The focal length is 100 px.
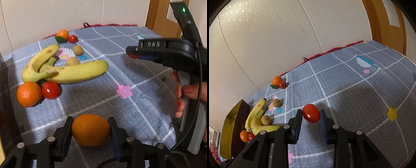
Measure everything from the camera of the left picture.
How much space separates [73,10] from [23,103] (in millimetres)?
383

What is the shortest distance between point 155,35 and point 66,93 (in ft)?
1.906

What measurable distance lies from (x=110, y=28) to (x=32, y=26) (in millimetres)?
316

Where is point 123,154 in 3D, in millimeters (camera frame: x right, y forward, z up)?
(16, 63, -51)

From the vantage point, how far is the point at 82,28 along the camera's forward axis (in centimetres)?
37.9

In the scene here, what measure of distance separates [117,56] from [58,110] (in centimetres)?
19.2

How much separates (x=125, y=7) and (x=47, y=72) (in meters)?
0.531

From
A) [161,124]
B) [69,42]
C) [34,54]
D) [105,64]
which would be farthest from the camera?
[69,42]

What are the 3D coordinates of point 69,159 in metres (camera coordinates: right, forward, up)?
(-0.038, 0.096, -0.090)

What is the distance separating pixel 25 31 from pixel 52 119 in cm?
34.5

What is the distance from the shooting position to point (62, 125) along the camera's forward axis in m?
0.126

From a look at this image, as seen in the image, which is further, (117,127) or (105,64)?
(105,64)

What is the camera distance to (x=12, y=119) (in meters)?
0.109

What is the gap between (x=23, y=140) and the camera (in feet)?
0.316

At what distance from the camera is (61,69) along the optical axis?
15.4 cm

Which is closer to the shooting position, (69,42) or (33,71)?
(33,71)

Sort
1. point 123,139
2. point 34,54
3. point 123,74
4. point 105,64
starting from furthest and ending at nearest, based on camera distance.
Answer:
point 34,54, point 123,74, point 105,64, point 123,139

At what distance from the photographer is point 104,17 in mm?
426

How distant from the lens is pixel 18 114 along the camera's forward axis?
0.391ft

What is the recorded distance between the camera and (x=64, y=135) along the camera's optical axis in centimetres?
7.6

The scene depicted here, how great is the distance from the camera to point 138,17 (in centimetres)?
53.4

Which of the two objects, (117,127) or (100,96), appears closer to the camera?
(117,127)

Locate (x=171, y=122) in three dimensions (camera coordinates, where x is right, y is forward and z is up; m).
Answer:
(0.122, 0.148, -0.063)
